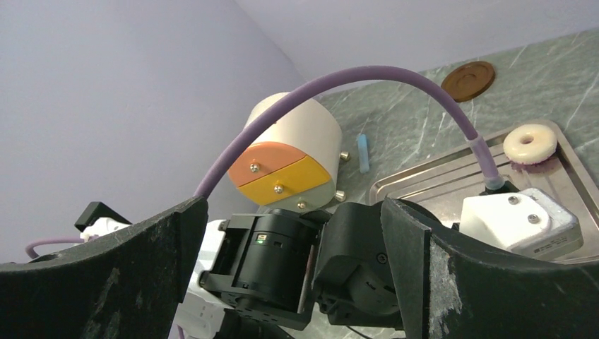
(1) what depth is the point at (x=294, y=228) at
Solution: The point at (x=294, y=228) sits about 0.243 meters away.
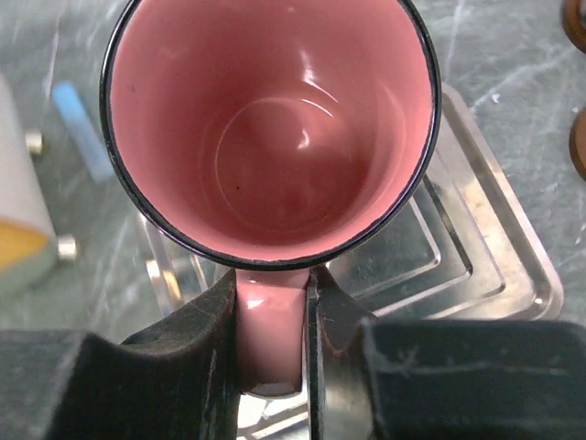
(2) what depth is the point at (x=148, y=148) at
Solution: The point at (x=148, y=148) sits about 0.114 meters away.
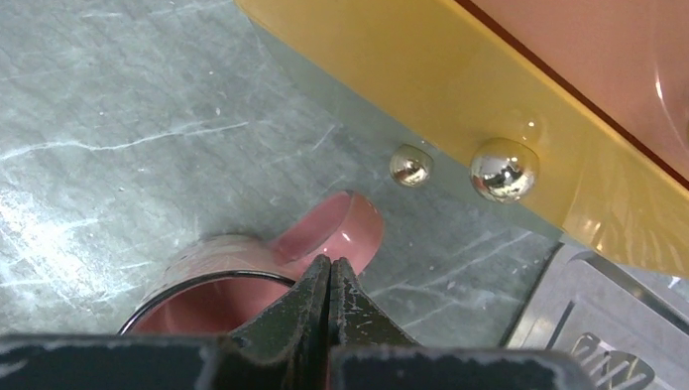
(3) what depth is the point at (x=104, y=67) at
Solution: The point at (x=104, y=67) sits about 0.236 meters away.
